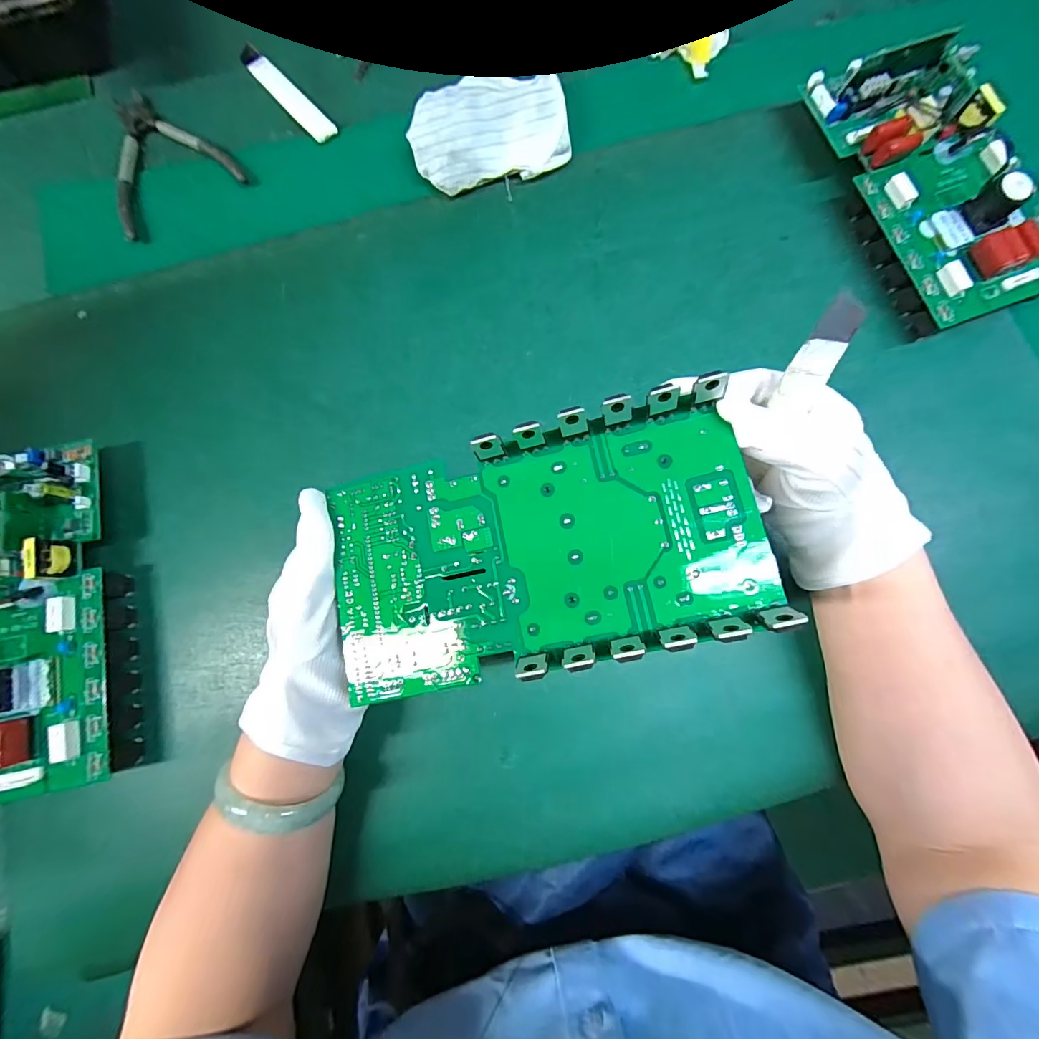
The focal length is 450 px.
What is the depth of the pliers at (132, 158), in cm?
39.8
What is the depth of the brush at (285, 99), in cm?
40.9
